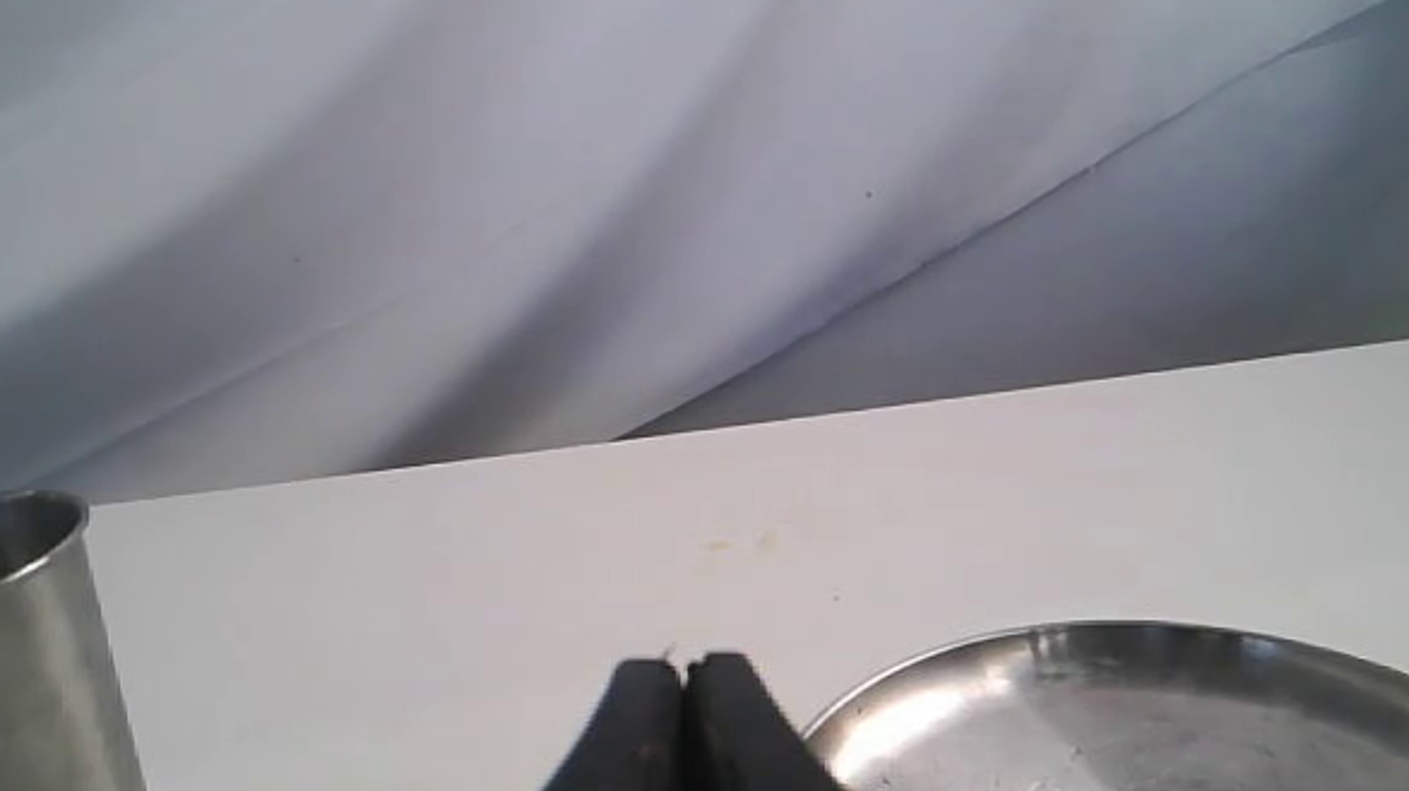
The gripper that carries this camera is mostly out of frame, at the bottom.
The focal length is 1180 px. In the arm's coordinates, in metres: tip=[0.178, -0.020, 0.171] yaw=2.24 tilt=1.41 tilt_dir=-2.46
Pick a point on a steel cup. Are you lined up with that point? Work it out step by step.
Steel cup: pixel (15, 686)
Spot straight below the gripper: below the image
Offset right in the image ~ -0.212 m
Offset up in the image ~ 0.192 m
Image right, in the arm's axes = (cos(yaw), sin(yaw)) = (cos(2.24), sin(2.24)) = (-0.620, 0.784)
Image up, in the arm's axes = (-sin(yaw), cos(yaw)) = (-0.784, -0.620)
Move = offset right * image right + offset up * image up = -0.212 * (-0.620, 0.784) + 0.192 * (-0.784, -0.620) = (-0.019, -0.285) m
New position = tip + move = (0.178, -0.020) + (-0.019, -0.285) = (0.159, -0.305) m
Length of the move = sqrt((-0.019)**2 + (-0.285)**2) = 0.286 m
Lined up (within 0.02 m)? 0.286 >= 0.02, so no
